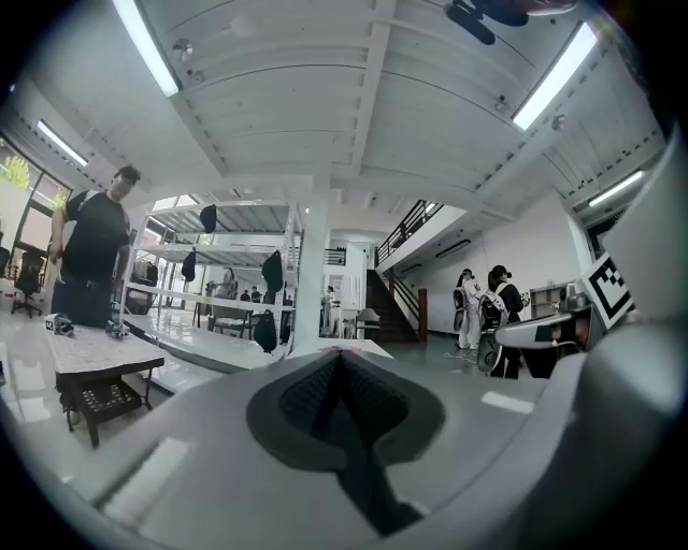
Seen from the camera, the spot at (416,270) lies further off than the spot at (246,175) by about 4.24 m.
The z-distance from the camera to the spot at (457,368) is 1.65 m.
Weighing the spot at (263,204) against the spot at (485,242) for camera distance, the nearer is the spot at (263,204).
The scene depth at the spot at (463,300) is 2.72 m.
